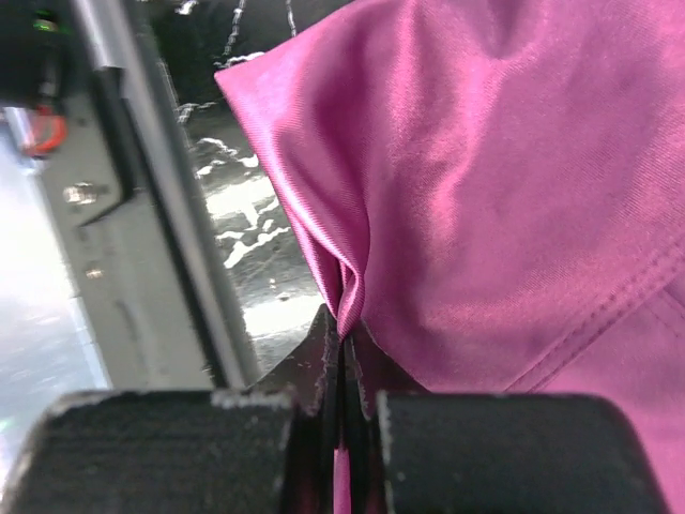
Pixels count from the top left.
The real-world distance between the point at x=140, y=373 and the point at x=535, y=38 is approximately 283 millimeters.
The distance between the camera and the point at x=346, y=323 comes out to 121 millimeters.
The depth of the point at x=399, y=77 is 125 millimeters.
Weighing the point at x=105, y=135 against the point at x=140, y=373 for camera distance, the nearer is the point at x=105, y=135.
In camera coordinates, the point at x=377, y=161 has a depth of 132 millimeters.
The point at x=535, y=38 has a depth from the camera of 114 millimeters.
